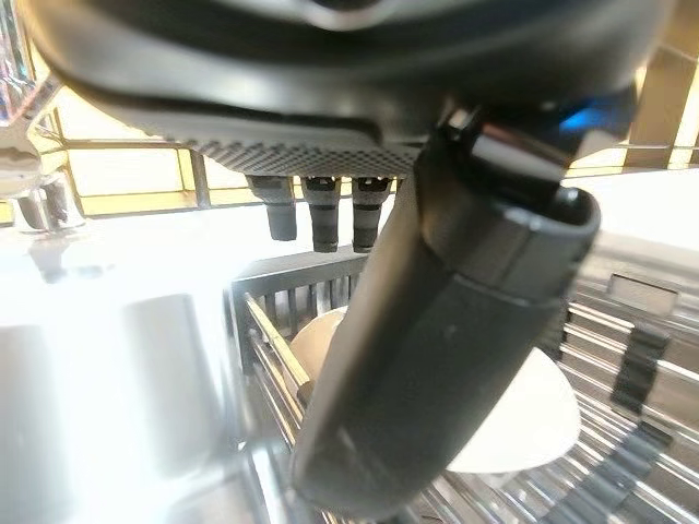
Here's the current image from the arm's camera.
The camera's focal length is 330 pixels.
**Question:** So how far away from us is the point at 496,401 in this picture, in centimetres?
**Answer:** About 6 cm from the camera.

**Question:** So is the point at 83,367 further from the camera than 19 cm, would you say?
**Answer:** yes

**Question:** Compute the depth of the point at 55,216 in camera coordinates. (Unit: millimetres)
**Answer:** The point at 55,216 sits about 239 mm away.

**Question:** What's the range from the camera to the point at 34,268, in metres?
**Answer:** Estimated at 0.24 m.

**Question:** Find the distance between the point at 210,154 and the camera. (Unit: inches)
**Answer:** Roughly 3 in from the viewpoint.

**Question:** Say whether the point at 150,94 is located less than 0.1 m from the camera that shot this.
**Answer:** yes

